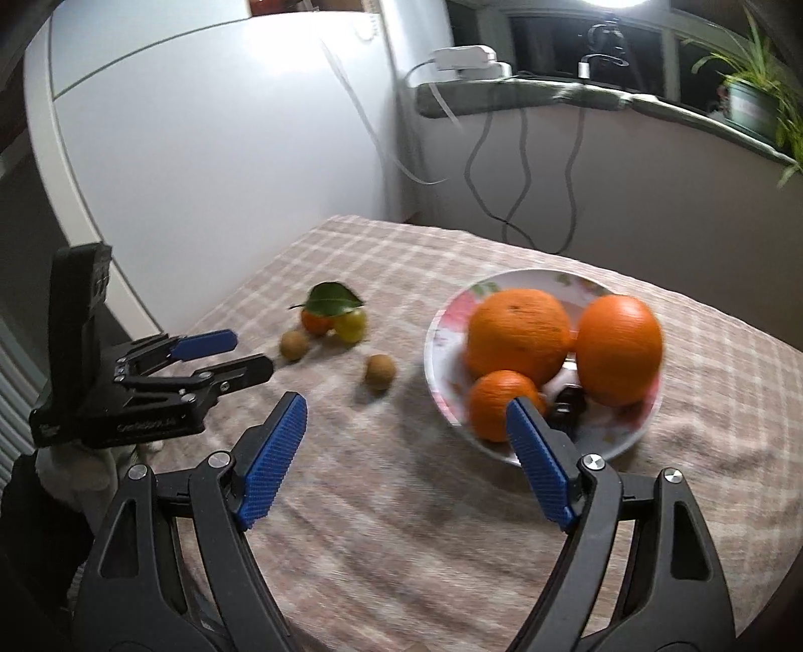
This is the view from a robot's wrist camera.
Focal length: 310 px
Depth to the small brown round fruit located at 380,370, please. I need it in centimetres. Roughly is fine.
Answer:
about 23 centimetres
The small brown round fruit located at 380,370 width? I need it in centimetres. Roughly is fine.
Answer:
about 2 centimetres
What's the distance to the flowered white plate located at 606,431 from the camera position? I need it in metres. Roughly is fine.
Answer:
about 0.15 metres
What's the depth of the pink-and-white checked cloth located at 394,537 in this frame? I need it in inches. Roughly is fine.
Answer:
about 6 inches
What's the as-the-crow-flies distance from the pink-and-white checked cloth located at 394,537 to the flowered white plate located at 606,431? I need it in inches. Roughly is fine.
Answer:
about 6 inches
